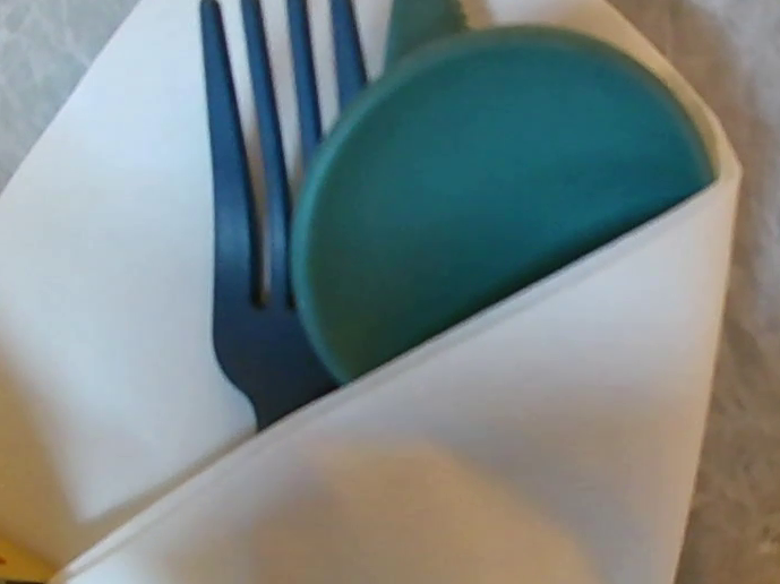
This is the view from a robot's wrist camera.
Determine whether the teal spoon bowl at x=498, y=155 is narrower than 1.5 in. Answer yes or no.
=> yes
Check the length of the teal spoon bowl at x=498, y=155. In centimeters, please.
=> 3.9 cm
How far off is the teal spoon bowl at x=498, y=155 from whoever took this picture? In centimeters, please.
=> 7.0 cm
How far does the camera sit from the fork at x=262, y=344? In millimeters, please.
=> 91 mm
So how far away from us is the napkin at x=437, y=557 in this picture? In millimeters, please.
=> 78 mm
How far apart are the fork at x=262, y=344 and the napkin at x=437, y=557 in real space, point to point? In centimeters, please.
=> 3.4 cm
